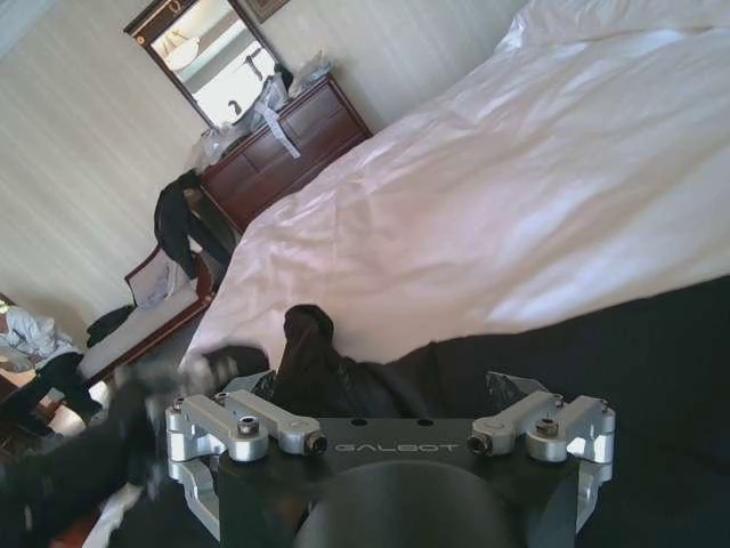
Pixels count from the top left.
The range from the camera to the spot at pixel [643, 171] is 0.44 meters.
In this photo, of the spot at pixel [441, 110] and the spot at pixel [407, 243], the one closer to the camera is the spot at pixel [407, 243].
Depth comparison of the spot at pixel [514, 131] and the spot at pixel [311, 82]: the farther is the spot at pixel [311, 82].
The camera sees the spot at pixel [364, 41] at a depth of 3.18 meters.
distance from the spot at pixel [514, 131] to the spot at pixel [407, 243] is roughly 0.28 meters
The distance between the lens and the spot at pixel [203, 134] is 3.12 meters.
